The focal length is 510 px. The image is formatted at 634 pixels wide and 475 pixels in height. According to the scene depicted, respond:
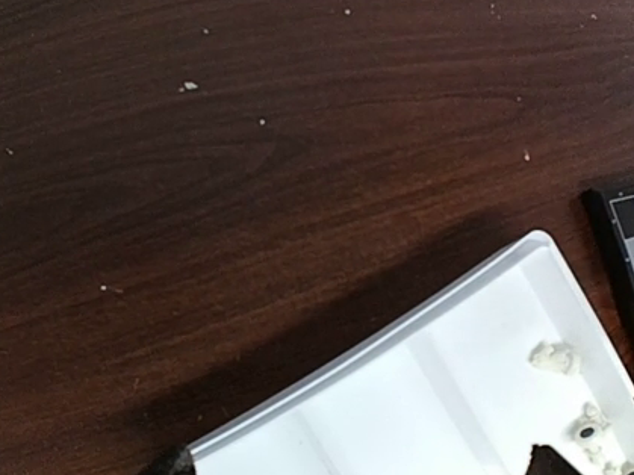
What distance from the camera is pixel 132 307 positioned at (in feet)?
0.904

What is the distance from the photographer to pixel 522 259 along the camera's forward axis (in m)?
0.322

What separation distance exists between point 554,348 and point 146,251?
0.270 meters

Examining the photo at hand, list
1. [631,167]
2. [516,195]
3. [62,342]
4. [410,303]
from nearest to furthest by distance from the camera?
[62,342] → [410,303] → [516,195] → [631,167]

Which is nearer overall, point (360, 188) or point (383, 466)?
point (383, 466)

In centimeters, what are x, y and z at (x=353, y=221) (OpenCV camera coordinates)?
(2.3, -1.0, 31.9)

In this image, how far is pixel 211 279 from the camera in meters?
0.290

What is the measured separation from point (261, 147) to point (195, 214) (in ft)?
0.198

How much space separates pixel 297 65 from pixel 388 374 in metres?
0.215

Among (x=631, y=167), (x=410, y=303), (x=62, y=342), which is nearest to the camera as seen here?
(x=62, y=342)

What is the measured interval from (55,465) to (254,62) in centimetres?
28.5

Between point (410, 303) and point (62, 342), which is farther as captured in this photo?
point (410, 303)

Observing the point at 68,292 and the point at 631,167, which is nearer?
the point at 68,292

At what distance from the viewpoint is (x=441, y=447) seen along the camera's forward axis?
28.3cm

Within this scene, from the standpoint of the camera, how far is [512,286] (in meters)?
0.323

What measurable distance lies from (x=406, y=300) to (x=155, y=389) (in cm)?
15.8

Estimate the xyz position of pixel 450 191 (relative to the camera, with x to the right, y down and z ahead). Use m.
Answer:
(0.091, -0.031, 0.340)

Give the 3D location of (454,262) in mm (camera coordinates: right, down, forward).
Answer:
(90, 17, 325)

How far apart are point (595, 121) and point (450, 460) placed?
0.310 meters

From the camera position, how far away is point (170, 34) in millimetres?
331

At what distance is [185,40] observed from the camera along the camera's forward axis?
0.332 m

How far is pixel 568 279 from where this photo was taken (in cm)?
29.2

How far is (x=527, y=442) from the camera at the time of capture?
11.56 inches
